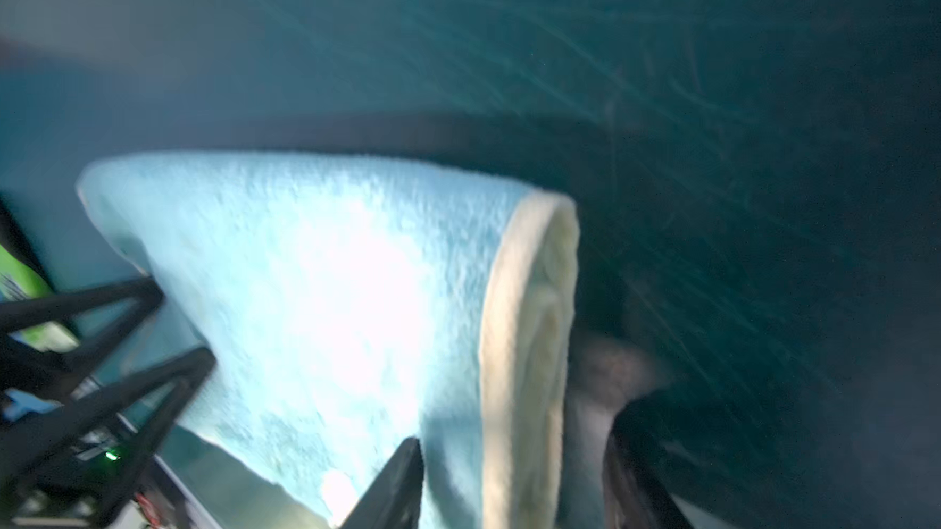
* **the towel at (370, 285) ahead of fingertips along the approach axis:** 2.0 centimeters
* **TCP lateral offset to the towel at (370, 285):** 3.4 centimeters to the left
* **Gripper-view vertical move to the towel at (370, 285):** Up
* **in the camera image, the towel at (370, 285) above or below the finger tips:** Above
